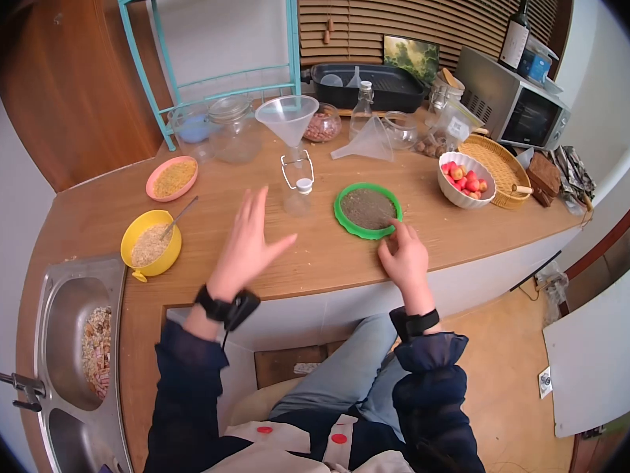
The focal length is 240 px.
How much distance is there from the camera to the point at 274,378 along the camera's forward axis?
0.902 metres

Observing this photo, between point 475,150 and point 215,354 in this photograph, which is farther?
point 475,150

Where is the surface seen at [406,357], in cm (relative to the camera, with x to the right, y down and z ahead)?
(15.0, 19.9, 34.2)

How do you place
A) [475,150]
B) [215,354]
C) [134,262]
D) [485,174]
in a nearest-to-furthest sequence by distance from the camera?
[215,354] < [134,262] < [485,174] < [475,150]

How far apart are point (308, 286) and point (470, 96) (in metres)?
0.872

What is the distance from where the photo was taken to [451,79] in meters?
0.596

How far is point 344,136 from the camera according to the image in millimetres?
608

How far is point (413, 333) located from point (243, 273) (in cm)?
27.0

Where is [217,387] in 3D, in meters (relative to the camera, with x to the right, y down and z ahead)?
(-0.154, 0.241, 0.306)

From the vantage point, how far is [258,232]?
316mm

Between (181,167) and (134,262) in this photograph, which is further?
(181,167)

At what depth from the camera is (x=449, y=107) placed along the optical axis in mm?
453

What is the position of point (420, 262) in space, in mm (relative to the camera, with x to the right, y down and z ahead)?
(172, 43, 367)

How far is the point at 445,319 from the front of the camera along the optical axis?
1.144m

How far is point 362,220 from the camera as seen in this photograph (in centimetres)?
44.3

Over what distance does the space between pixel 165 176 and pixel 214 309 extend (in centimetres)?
39.2

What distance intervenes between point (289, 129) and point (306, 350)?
3.078ft

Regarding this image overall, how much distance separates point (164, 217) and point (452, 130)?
67.7 centimetres

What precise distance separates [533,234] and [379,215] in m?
0.429

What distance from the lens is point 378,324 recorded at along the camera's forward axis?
0.629 metres

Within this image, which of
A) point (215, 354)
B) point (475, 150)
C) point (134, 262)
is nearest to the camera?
point (215, 354)

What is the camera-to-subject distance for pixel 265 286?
381mm
